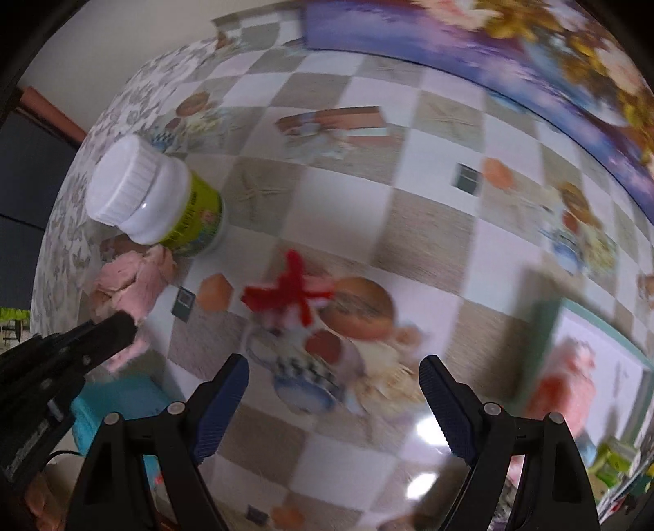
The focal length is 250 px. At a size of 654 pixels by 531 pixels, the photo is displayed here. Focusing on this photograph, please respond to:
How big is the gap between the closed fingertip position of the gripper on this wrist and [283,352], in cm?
4.9

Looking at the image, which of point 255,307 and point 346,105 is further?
point 346,105

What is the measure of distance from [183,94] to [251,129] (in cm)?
16.6

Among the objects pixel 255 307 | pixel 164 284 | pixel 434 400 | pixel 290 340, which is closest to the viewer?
pixel 434 400

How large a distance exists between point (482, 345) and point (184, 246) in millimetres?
214

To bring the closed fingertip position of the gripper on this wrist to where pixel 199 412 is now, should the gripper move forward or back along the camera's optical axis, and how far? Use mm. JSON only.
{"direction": "back", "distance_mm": 61}

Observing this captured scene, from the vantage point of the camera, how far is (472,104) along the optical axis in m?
0.17

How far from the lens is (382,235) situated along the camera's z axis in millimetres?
165

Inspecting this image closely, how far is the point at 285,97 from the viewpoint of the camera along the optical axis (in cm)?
19.0

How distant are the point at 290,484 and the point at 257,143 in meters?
0.28

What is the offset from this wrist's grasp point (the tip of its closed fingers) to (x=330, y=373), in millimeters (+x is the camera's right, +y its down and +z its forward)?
(-2, 20, 30)

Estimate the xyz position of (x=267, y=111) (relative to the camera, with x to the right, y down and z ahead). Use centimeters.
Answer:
(-6.1, -16.7, 19.0)

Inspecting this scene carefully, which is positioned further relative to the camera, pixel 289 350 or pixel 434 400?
pixel 289 350

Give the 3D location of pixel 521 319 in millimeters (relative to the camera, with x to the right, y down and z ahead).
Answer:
(141, 24, 146)

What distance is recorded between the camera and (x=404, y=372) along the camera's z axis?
6.06 inches

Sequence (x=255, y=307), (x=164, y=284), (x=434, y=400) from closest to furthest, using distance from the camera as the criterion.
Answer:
(x=434, y=400) → (x=164, y=284) → (x=255, y=307)

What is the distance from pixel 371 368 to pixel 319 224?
10.4 centimetres

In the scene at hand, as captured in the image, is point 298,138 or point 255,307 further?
point 298,138

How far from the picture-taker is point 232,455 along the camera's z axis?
159 mm

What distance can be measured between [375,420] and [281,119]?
0.26m

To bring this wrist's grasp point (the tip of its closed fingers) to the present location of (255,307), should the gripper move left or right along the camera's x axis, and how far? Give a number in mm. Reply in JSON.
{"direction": "left", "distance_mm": 46}

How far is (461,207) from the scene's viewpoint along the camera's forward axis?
16.1cm

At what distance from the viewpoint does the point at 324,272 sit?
16.7cm

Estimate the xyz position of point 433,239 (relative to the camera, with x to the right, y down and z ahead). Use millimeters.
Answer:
(70, -33, 161)

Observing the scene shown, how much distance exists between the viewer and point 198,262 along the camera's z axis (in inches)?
7.07

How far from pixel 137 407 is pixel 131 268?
10.5cm

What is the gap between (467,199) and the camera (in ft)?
0.53
